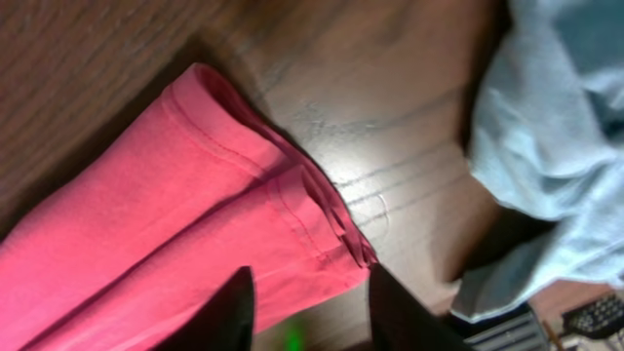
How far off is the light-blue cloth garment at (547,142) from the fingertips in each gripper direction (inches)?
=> right by 3.6, then up by 1.3, then forward by 1.7
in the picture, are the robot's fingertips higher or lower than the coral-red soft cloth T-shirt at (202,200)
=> lower
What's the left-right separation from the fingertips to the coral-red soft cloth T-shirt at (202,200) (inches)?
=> left by 2.1
